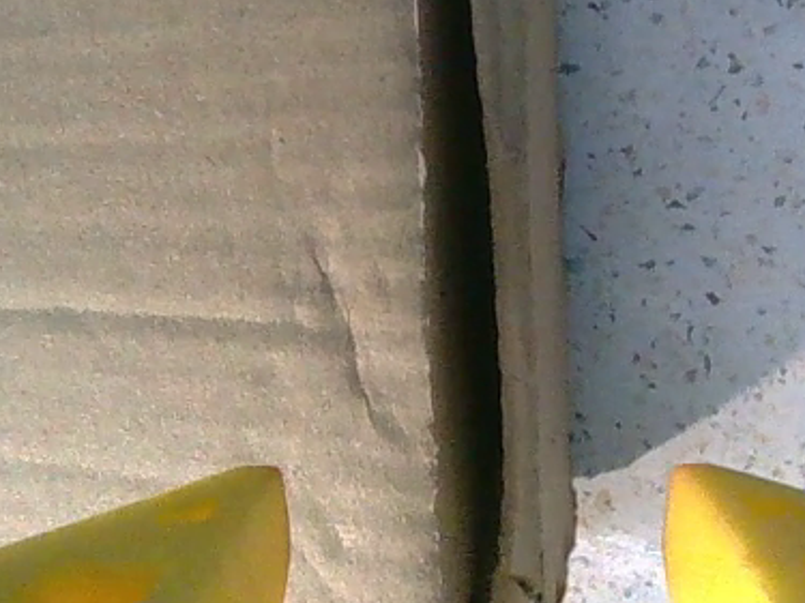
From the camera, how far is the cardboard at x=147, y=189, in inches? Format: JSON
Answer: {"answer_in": 7.3}
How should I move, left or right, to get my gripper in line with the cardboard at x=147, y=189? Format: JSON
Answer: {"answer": "left"}
